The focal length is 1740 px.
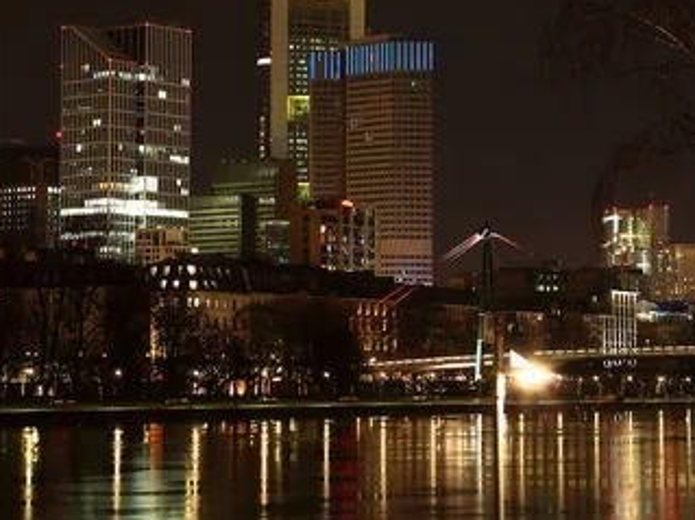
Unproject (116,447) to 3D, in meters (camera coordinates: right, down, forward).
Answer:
(-9.88, 8.02, 74.23)

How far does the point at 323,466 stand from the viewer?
2325 inches

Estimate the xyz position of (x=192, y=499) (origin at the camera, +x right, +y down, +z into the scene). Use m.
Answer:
(-3.81, 5.89, 42.79)

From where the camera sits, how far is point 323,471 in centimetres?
5626

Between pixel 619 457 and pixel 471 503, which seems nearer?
pixel 471 503

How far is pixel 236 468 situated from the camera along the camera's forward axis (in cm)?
5719

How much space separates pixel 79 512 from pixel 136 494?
581 centimetres

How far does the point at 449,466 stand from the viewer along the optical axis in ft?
193

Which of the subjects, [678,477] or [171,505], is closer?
[171,505]

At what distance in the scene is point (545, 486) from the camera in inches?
1910

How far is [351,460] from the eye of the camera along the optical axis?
6377 centimetres

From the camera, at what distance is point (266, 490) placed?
46.7 metres

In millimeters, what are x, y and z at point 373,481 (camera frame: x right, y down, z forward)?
(744, 6398, 50379)

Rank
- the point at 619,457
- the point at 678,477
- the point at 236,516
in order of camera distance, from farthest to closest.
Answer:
the point at 619,457 → the point at 678,477 → the point at 236,516

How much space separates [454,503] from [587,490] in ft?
20.2

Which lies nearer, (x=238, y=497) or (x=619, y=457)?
(x=238, y=497)

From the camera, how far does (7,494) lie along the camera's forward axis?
44.3m

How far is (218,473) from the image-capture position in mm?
54475

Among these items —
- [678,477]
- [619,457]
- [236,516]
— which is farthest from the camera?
[619,457]

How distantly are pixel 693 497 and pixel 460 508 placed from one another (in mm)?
6888

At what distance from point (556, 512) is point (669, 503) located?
164 inches

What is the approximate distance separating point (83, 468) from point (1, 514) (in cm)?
1855

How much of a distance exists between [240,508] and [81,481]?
35.6 feet
